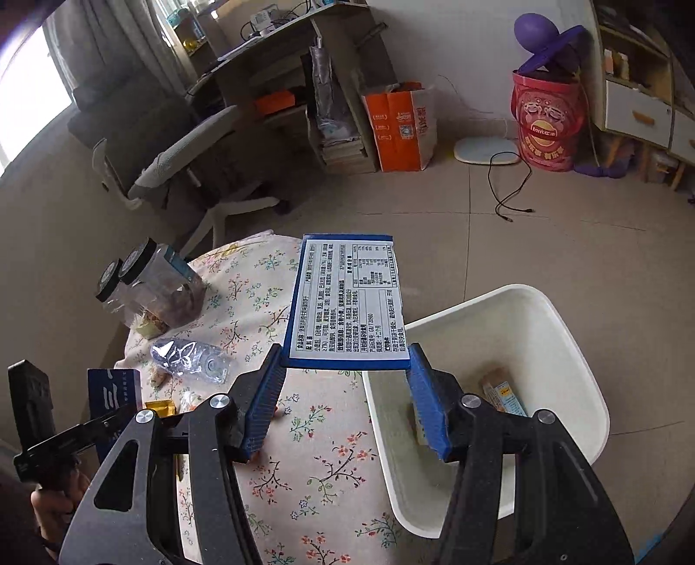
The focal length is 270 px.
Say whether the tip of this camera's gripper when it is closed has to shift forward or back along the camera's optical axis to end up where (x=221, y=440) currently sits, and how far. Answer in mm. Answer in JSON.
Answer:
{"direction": "back", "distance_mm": 72}

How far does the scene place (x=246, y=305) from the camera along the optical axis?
1.340 feet

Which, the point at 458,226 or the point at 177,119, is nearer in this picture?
the point at 458,226

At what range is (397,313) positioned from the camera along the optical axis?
0.127 meters

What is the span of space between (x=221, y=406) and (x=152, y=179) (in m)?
0.896

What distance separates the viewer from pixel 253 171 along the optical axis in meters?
1.258

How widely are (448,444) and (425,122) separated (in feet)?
3.405

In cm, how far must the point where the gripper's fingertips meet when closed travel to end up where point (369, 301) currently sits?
2.9

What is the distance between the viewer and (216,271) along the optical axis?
0.494m

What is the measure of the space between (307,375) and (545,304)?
0.932 feet

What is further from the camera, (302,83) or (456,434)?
(302,83)

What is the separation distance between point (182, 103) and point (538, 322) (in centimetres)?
148.3

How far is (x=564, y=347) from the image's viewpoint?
0.208 meters

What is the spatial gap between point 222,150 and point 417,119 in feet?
3.197

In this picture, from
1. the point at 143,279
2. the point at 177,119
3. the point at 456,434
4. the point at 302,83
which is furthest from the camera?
the point at 302,83

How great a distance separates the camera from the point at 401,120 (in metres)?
0.817

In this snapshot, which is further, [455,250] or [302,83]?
[302,83]

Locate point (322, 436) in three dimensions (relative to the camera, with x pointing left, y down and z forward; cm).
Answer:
(2.5, 15.7, 24.4)

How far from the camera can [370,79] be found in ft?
3.082

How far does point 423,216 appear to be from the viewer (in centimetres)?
79.3

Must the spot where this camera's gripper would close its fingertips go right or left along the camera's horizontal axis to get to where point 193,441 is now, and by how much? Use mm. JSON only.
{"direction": "left", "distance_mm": 42}

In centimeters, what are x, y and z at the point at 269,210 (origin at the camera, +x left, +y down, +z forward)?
(35.5, -33.4, 114.5)

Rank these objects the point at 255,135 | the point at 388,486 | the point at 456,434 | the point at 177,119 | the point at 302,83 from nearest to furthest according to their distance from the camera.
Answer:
1. the point at 456,434
2. the point at 388,486
3. the point at 177,119
4. the point at 302,83
5. the point at 255,135

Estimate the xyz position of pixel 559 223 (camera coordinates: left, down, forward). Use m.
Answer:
(-0.619, -0.178, 0.585)

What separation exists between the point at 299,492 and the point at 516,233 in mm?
750

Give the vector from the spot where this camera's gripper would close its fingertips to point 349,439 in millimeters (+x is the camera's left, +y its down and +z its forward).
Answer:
(-1, 117, 105)

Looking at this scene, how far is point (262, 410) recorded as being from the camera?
0.079m
